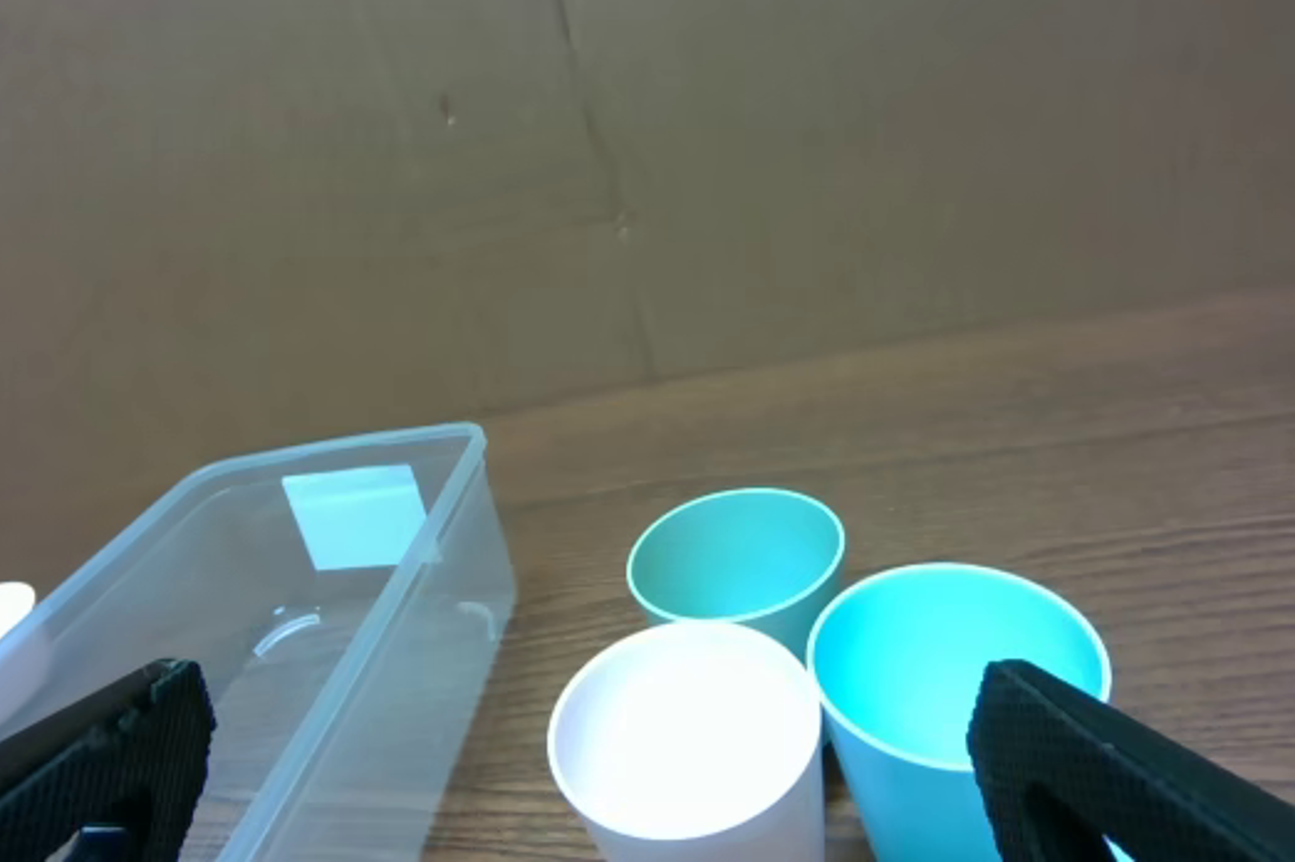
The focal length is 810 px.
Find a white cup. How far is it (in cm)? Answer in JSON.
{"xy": [689, 717], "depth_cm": 23.6}
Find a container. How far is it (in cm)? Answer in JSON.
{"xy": [308, 573], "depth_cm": 47.0}
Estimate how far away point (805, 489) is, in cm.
46.1
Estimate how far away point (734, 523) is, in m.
0.322
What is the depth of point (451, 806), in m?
0.325
